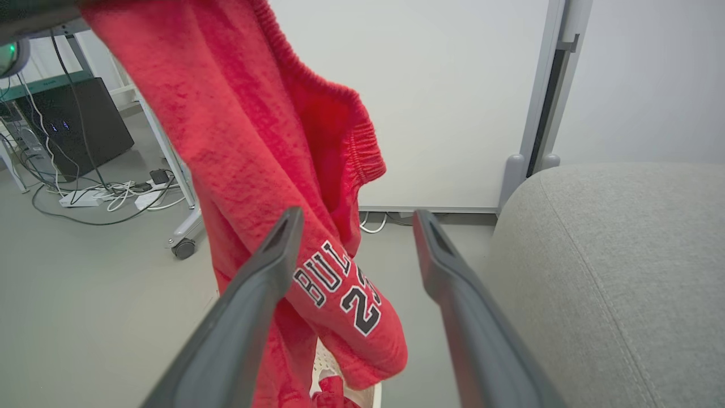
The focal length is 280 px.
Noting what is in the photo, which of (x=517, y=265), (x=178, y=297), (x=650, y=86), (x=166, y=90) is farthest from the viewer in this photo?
(x=178, y=297)

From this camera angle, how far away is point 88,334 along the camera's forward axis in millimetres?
637

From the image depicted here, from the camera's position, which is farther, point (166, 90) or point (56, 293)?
point (56, 293)

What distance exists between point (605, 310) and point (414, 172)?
21.79 inches

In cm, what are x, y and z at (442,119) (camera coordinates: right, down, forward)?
(19.7, -19.7, 65.6)

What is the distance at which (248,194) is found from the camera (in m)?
0.12

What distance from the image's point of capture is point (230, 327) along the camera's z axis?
61 mm

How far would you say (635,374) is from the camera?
0.596 feet

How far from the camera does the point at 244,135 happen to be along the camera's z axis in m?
0.12

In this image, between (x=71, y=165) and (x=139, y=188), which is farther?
(x=71, y=165)

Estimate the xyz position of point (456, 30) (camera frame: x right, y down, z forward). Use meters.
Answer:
(0.198, -0.349, 0.552)

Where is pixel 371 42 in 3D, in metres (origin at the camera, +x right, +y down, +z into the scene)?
(0.027, -0.345, 0.590)

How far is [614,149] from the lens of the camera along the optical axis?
2.036 ft

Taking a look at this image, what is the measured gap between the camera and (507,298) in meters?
0.38

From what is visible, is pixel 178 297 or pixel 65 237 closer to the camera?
pixel 178 297

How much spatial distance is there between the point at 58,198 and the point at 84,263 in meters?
0.76

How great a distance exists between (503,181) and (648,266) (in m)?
0.51

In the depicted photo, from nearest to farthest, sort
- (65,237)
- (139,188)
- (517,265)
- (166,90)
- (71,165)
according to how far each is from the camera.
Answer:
1. (166,90)
2. (517,265)
3. (65,237)
4. (139,188)
5. (71,165)

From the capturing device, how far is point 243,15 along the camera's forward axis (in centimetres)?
12.0

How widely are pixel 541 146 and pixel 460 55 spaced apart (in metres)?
0.30

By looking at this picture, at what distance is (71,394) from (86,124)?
66.56 inches

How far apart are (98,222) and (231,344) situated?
1.44 meters

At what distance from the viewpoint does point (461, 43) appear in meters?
0.56
